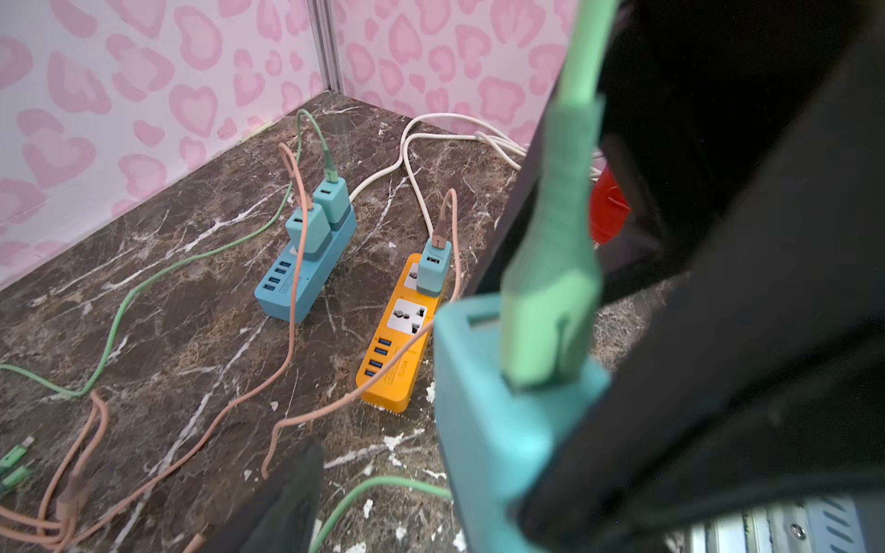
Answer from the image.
1. How far past the fingertips, in the pointing direction, is the orange flat power strip @ (x=400, y=376)?
5.9 in
2. What direction, left or right, puts the gripper in line with the orange flat power strip @ (x=400, y=376)?
left
